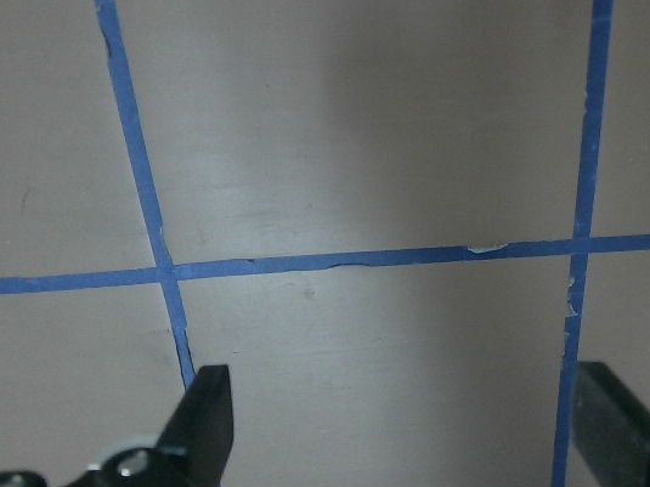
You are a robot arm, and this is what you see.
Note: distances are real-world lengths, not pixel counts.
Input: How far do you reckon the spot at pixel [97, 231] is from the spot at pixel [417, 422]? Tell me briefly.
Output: 23cm
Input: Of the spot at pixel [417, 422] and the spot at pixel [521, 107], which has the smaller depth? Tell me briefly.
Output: The spot at pixel [521, 107] sits closer.
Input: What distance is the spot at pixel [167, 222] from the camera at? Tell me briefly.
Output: Roughly 33cm from the viewpoint.
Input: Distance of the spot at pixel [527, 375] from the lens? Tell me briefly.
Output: I'd say 35cm.
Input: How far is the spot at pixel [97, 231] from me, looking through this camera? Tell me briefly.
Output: Around 33cm.
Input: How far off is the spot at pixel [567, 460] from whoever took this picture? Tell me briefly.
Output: About 38cm from the camera.
